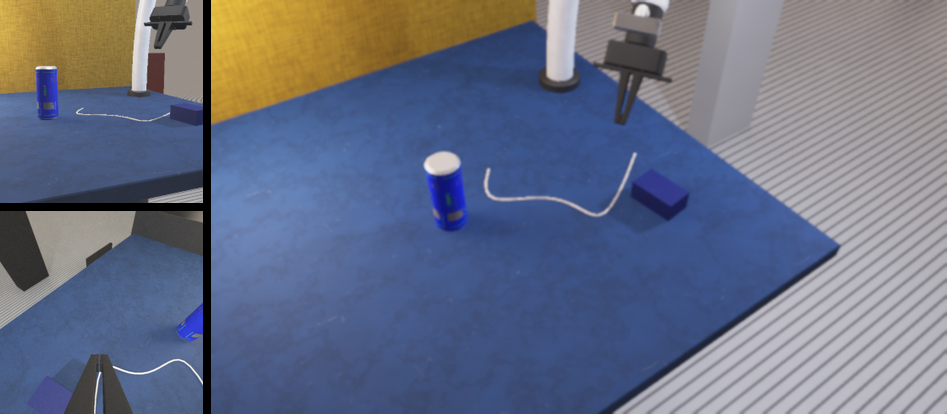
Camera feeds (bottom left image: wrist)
<question>How far is it from the fingertips to the block at pixel column 50, row 397? Tell me briefly.</question>
<answer>The gap is 17.0 centimeters.</answer>
